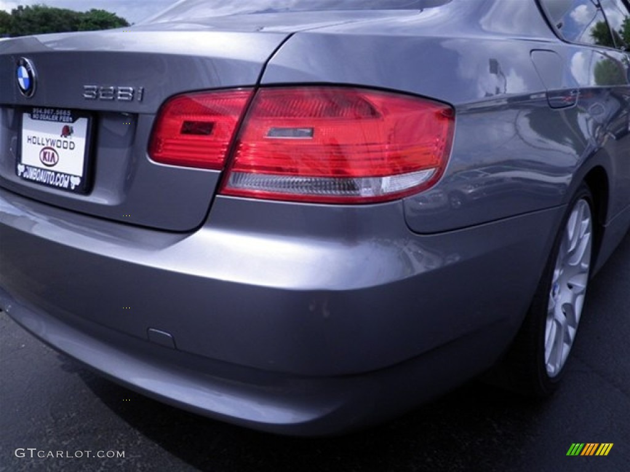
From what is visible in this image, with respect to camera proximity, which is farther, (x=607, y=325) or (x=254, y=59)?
(x=607, y=325)

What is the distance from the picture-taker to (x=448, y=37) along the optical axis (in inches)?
63.6

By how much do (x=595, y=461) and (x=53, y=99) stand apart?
1.96 meters

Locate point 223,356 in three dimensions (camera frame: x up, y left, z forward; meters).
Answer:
(-0.28, 0.22, 1.48)

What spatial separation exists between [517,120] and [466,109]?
0.86 ft

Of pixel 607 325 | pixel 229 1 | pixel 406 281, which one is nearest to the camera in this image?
pixel 406 281

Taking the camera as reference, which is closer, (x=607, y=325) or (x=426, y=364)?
(x=426, y=364)

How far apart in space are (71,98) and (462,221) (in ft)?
3.57

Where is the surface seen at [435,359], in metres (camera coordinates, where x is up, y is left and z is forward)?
(-0.31, -0.31, 1.60)

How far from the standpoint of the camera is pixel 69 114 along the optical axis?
1761mm

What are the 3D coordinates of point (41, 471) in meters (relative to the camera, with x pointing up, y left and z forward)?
(-0.74, 0.86, 1.98)

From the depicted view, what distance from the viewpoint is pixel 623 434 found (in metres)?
2.10

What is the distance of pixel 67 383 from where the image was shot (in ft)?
8.16

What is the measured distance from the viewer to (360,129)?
142cm

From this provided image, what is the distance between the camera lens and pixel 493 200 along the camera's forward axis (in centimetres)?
164

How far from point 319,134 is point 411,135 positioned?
8.5 inches

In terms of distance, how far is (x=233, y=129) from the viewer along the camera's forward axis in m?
1.47

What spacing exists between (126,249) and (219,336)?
34 cm

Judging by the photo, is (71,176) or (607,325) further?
(607,325)

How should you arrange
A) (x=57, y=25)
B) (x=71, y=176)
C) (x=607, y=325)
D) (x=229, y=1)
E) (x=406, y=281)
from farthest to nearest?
1. (x=57, y=25)
2. (x=607, y=325)
3. (x=229, y=1)
4. (x=71, y=176)
5. (x=406, y=281)

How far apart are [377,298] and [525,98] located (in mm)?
803

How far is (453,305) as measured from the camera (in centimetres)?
156

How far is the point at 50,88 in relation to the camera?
178 centimetres
